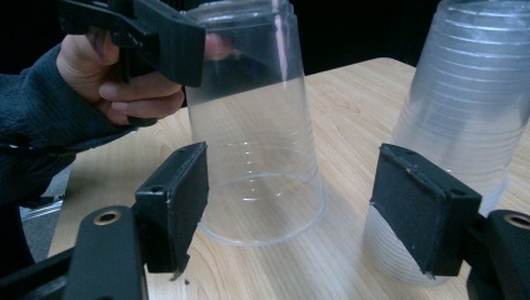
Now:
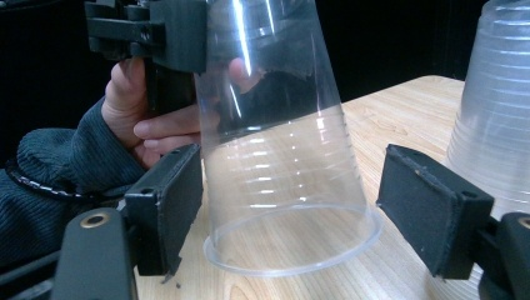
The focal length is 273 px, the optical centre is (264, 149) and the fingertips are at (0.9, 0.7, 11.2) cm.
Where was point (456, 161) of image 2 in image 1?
[399, 141]
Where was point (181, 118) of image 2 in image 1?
[151, 84]
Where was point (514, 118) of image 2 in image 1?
[449, 108]
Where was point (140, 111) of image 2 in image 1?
[103, 72]
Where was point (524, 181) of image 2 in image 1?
[449, 161]
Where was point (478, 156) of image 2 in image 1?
[416, 138]
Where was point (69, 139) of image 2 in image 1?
[7, 87]
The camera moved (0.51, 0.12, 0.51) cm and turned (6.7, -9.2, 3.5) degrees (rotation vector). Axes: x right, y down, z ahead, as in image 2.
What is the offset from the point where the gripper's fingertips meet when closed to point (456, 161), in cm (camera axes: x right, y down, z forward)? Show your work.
Same point in image 1: (399, 141)
Lens distortion: small
Without the rotation = (399, 141) rotated by (-6.7, 9.2, -3.5) degrees = (459, 163)
Shift in x = 459 - 456 = 3 px, too small to triangulate
Depth ~ 14.4 cm
Right of the camera ~ 10.3 cm
Down from the camera ~ 0.7 cm
From the fingertips = (right, down, depth) - fingertips = (10.3, 0.7, 14.4) - (0.9, 0.7, 11.2) = (9.4, 0.0, 3.2) cm
Would closing now pinch that exact spot? no
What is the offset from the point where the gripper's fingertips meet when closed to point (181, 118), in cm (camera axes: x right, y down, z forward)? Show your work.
Same point in image 1: (151, 84)
Lens distortion: too large to triangulate
Depth ~ 18.4 cm
Right of the camera = (x - centre x) * depth / focal length = (181 - 264) * 18.4 / 273 = -5.6 cm
Down from the camera = (y - centre y) * depth / focal length = (118 - 149) * 18.4 / 273 = -2.1 cm
From the fingertips = (right, down, depth) - fingertips = (-5.6, -2.1, 18.4) - (0.9, 0.7, 11.2) = (-6.5, -2.8, 7.2) cm
Would closing now pinch that exact spot? no
